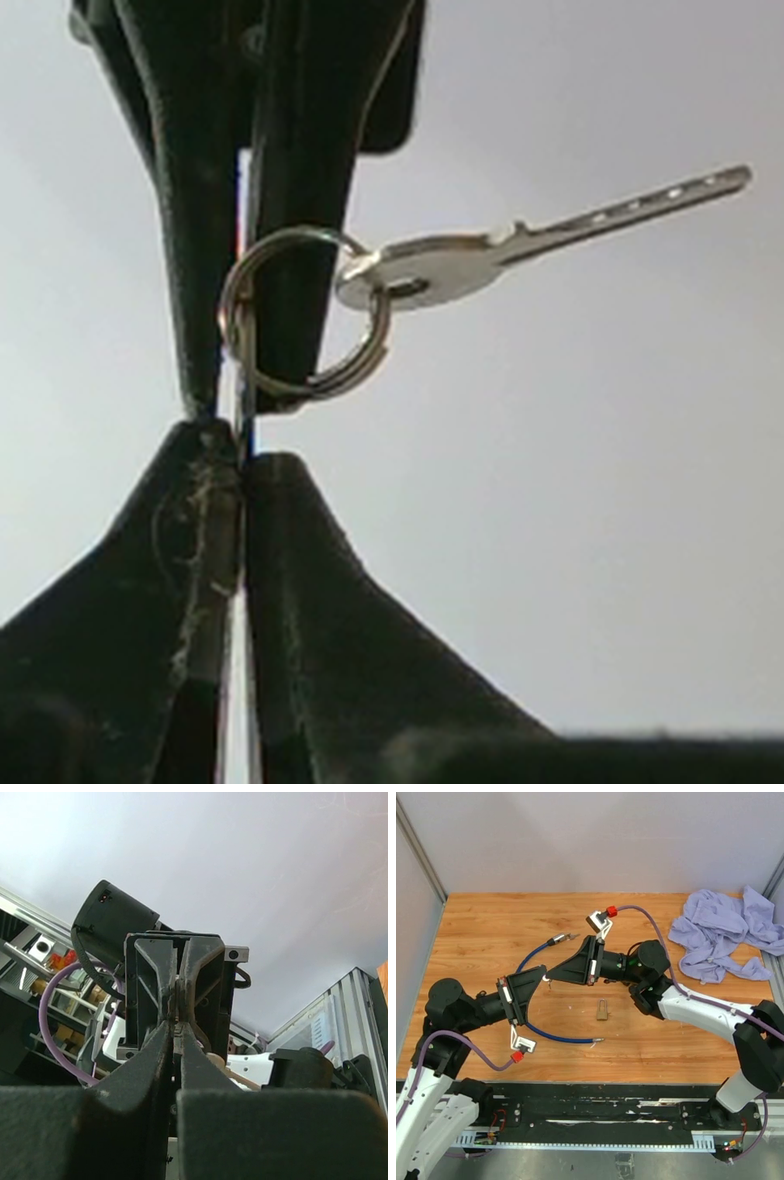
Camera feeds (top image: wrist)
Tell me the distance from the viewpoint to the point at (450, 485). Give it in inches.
28.8 in
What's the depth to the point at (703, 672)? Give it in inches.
26.9 in
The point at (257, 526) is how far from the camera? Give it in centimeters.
11.5 cm
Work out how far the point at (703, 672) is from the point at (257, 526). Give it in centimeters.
59.8 cm
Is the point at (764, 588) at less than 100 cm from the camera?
yep
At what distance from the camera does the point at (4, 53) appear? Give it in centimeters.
84.1 cm
